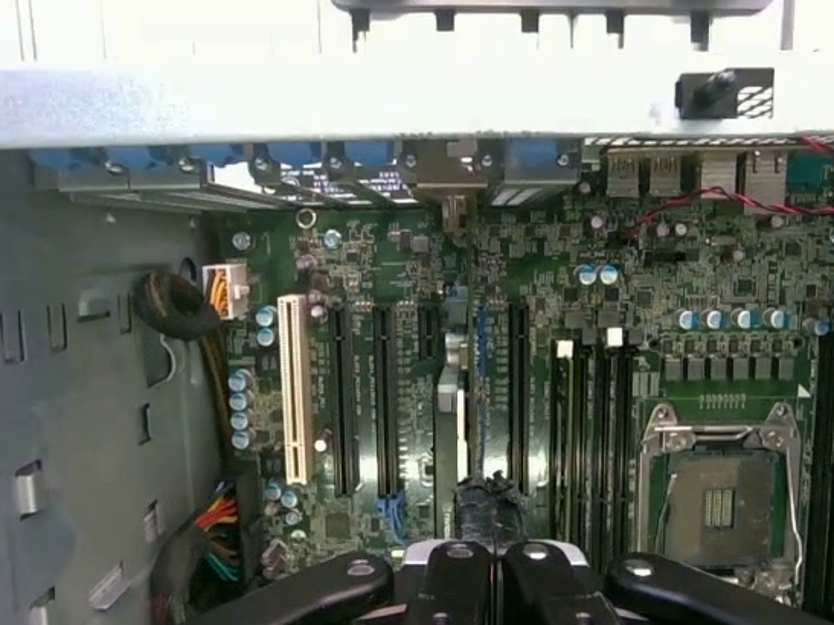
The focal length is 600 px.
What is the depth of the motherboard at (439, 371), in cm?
27.9
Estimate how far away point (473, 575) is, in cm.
9.9
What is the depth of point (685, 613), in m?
0.090
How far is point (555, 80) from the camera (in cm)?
11.9
